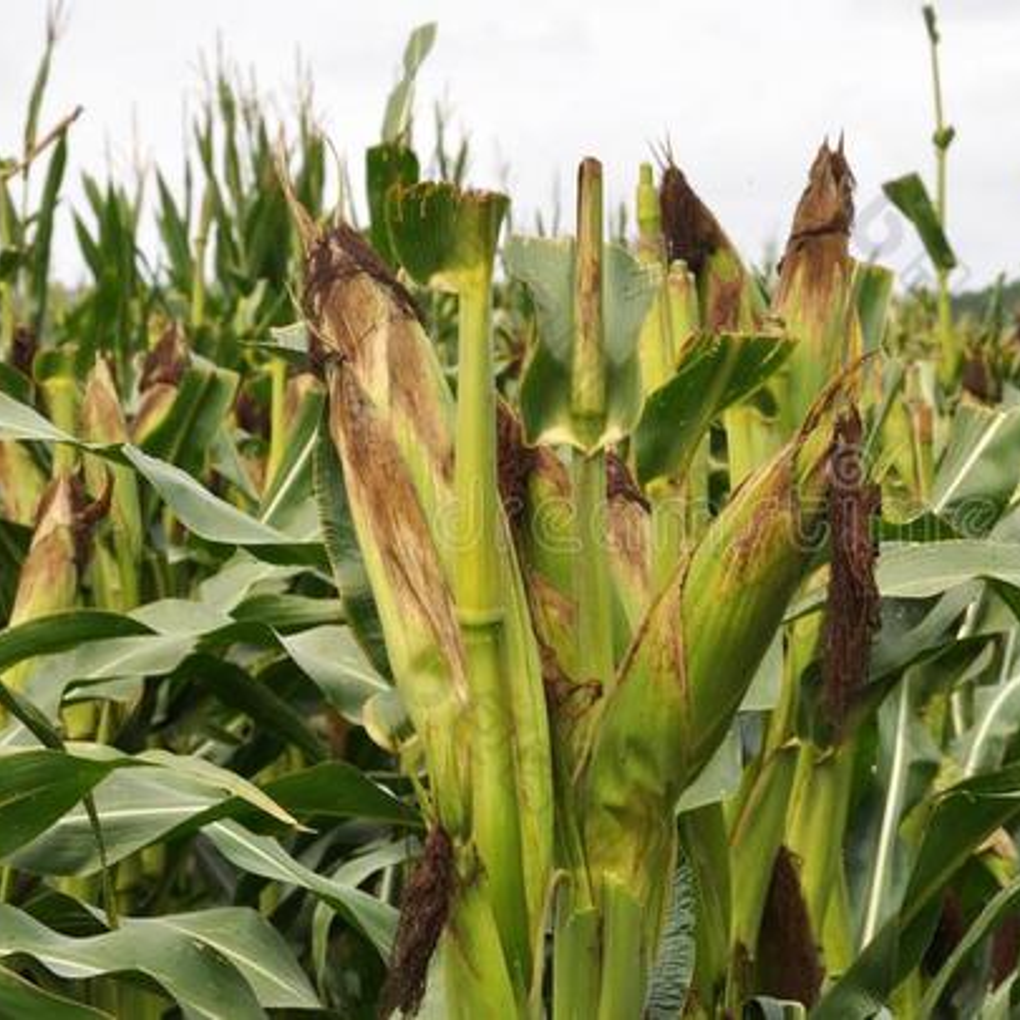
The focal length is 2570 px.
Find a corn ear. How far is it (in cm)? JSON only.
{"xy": [701, 656], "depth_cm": 126.0}
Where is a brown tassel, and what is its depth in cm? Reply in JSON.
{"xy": [850, 572], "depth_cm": 128.8}
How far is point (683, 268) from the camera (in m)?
1.442
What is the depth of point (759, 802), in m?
1.464
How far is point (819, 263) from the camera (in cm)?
140.1
